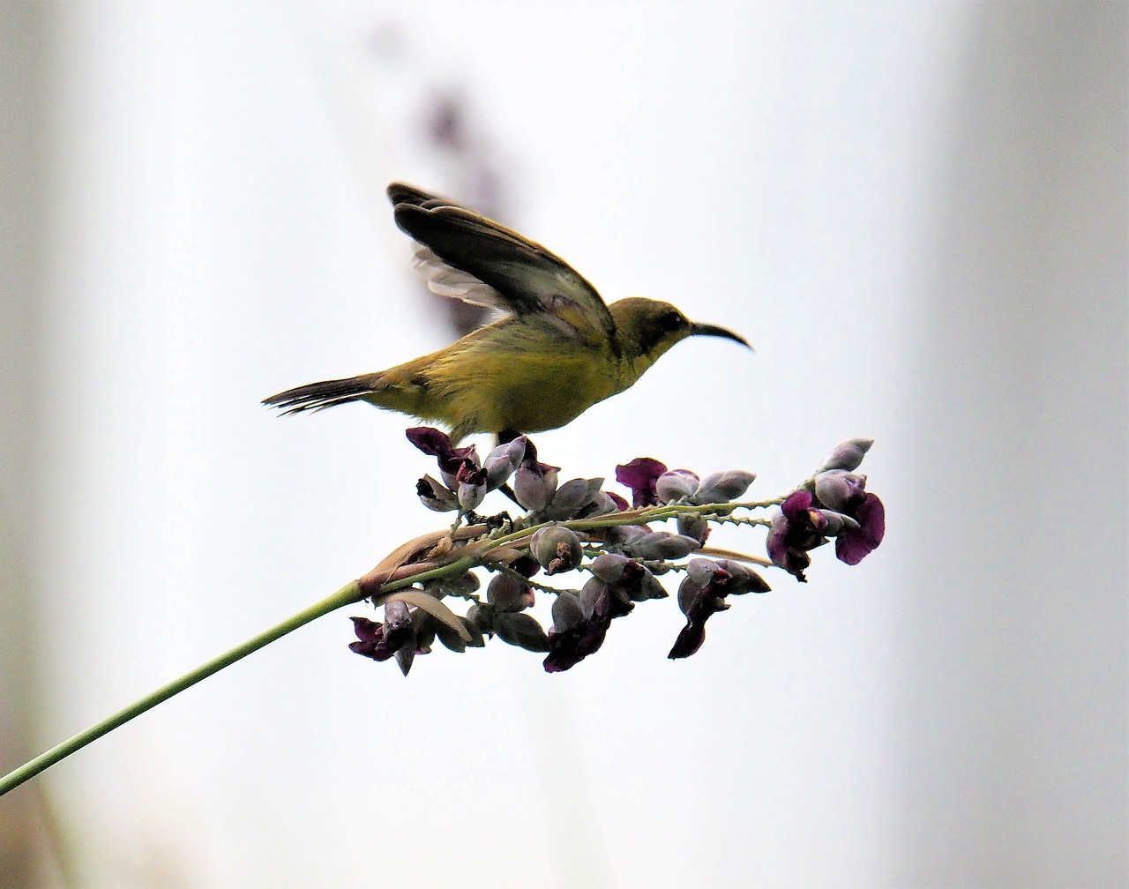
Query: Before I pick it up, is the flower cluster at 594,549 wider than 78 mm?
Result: No
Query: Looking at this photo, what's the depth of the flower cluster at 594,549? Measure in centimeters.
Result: 22.3
